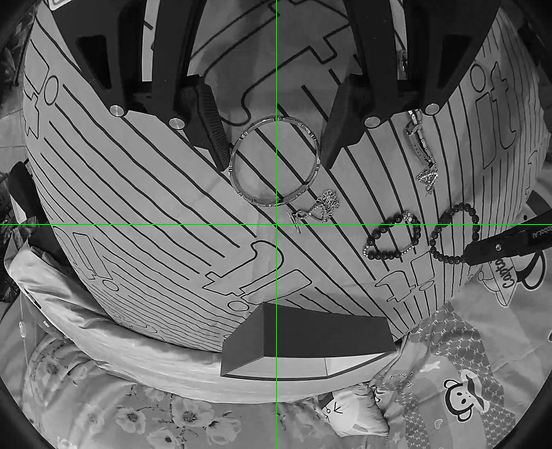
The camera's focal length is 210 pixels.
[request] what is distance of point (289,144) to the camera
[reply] 12.6cm
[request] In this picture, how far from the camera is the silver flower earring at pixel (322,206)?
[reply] 15.5cm
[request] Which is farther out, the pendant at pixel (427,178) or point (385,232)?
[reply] Point (385,232)
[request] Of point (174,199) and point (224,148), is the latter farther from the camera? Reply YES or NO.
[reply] NO
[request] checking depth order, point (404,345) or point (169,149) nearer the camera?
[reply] Point (169,149)
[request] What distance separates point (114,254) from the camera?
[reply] 17.5cm
